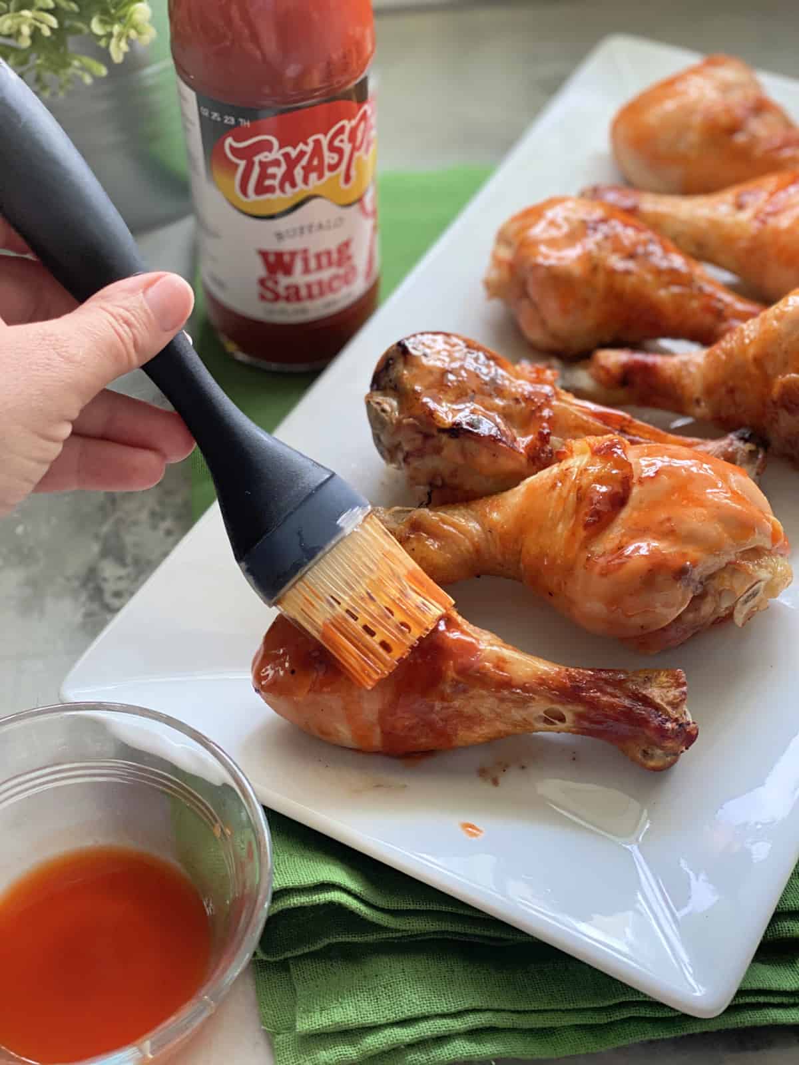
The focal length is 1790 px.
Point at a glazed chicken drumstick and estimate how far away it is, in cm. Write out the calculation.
Pixel: (470, 697)
Edges: (253, 681), (687, 713)
Apparent size = √((687 − 253)² + (713 − 681)²) = 435 px
True size ≈ 12.8 cm
Depth = focal length × true size / apparent size = 1790 × 12.8 / 435 = 52.7 cm
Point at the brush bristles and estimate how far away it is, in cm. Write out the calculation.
Pixel: (367, 602)
Edges: (317, 562), (413, 642)
Apparent size = √((413 − 317)² + (642 − 562)²) = 125 px
True size ≈ 3.6 cm
Depth = focal length × true size / apparent size = 1790 × 3.6 / 125 = 51.6 cm
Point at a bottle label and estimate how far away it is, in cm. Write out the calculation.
Pixel: (285, 204)
Edges: (271, 112), (303, 321)
Apparent size = √((303 − 271)² + (321 − 112)²) = 211 px
True size ≈ 7.5 cm
Depth = focal length × true size / apparent size = 1790 × 7.5 / 211 = 63.6 cm
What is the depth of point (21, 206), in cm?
51.4
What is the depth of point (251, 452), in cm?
52.7
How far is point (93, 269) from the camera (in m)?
0.52
